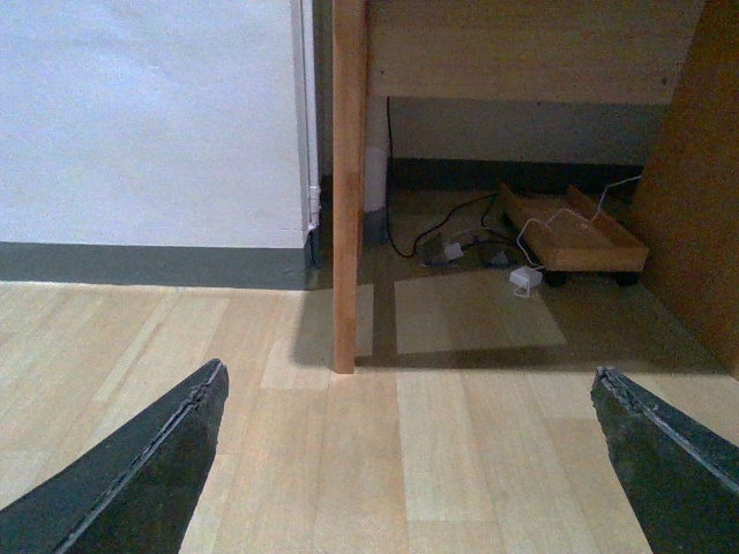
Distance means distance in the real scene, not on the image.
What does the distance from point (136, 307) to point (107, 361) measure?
0.576ft

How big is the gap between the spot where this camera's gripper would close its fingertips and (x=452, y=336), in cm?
87.1

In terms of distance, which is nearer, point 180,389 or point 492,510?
point 180,389

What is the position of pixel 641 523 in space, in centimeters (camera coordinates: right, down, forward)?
(5.1, 4.5, 8.6)

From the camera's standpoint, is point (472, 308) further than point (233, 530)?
Yes

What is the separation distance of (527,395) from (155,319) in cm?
76.2

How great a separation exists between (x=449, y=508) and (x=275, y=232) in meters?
0.656

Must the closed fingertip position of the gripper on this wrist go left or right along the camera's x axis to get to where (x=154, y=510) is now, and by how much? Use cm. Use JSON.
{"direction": "left", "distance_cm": 4.4}

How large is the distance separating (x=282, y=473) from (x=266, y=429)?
89 mm

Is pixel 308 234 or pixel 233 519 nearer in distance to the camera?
pixel 233 519

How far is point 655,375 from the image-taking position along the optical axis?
2.841 ft

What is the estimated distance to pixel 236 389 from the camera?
81.0 centimetres

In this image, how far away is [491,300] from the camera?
1.063 metres

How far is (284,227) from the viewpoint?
1012 millimetres

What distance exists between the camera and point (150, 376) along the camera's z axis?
0.830m

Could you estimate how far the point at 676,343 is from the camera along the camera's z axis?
944 millimetres

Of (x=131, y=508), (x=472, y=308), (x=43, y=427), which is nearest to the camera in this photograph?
(x=131, y=508)

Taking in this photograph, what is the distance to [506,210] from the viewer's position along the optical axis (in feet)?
4.516

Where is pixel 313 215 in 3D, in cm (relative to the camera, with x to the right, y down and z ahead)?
(-12.2, -15.1, 101.8)

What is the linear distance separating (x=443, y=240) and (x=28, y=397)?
0.991m

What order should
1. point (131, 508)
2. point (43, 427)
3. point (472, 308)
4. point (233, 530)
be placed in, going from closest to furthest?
1. point (131, 508)
2. point (233, 530)
3. point (43, 427)
4. point (472, 308)

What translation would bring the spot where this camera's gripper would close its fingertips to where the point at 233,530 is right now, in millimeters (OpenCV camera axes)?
(-184, 298, 490)

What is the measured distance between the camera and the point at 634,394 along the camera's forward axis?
0.087 metres

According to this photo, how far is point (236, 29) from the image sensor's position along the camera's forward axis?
0.815 metres

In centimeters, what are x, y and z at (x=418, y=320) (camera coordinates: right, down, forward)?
(10.6, 7.9, 99.3)

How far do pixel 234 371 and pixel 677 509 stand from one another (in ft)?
2.745

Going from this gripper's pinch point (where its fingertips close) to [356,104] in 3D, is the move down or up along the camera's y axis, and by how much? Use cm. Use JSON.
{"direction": "up", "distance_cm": 27.1}
